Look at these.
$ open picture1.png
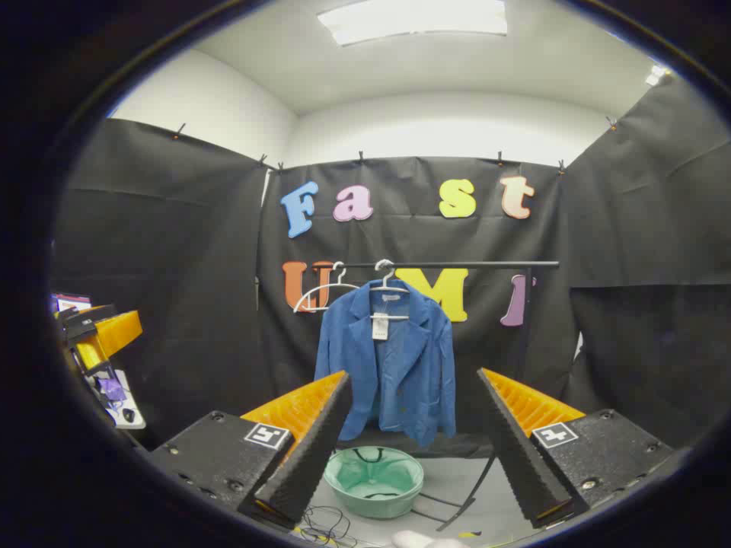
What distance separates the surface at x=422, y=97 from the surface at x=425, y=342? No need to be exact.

2.30 m.

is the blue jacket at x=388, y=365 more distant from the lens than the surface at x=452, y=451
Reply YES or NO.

NO.

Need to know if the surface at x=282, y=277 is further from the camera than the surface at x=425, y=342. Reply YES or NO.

YES.

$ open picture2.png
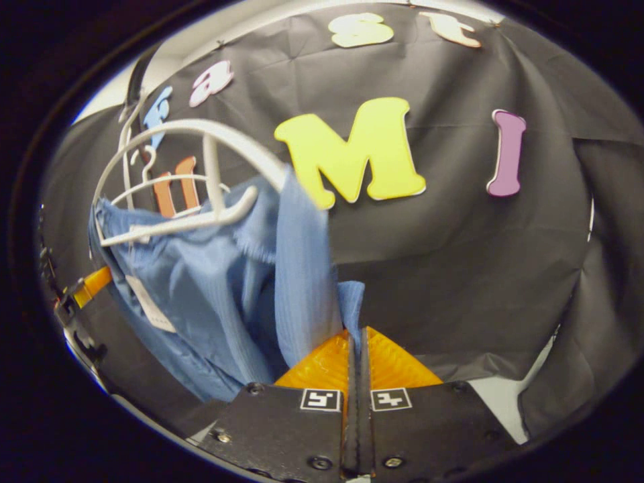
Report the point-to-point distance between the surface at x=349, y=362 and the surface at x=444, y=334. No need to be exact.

0.78 m.

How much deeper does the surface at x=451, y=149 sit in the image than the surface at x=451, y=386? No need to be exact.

0.37 m.

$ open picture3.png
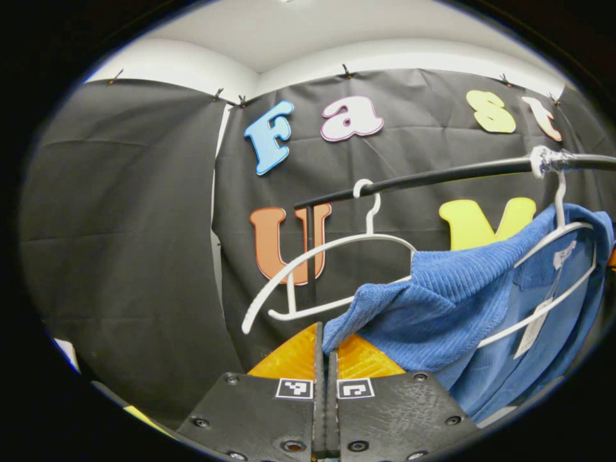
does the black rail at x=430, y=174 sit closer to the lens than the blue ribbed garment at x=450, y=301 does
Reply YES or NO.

NO.

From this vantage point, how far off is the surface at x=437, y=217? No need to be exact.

0.45 m.

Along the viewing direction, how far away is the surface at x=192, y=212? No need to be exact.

0.66 m.

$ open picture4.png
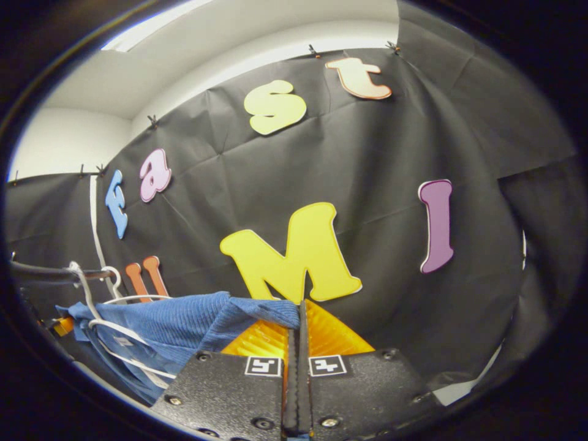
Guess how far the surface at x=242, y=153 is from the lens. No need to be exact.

0.60 m.

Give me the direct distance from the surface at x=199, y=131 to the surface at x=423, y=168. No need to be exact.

0.80 m.

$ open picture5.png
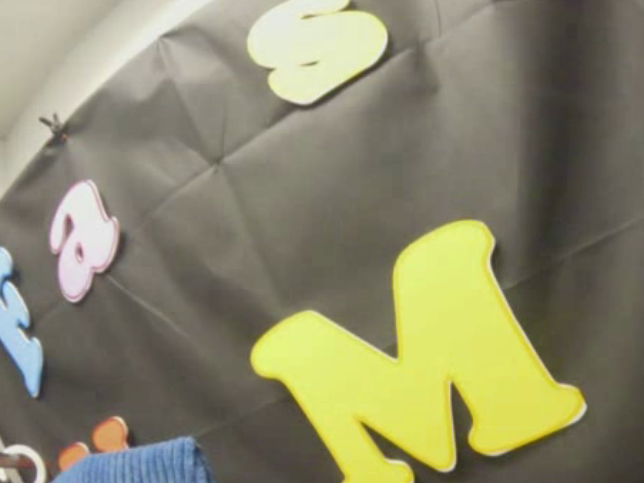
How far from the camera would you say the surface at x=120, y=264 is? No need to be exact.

0.77 m.

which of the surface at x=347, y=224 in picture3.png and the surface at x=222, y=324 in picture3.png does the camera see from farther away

The surface at x=222, y=324 in picture3.png.

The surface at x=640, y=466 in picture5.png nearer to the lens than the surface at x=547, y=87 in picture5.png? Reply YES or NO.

YES.

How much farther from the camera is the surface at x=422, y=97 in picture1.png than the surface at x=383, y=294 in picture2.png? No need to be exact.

1.03 m.

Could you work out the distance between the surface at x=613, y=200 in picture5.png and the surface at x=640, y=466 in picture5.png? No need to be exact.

0.36 m.

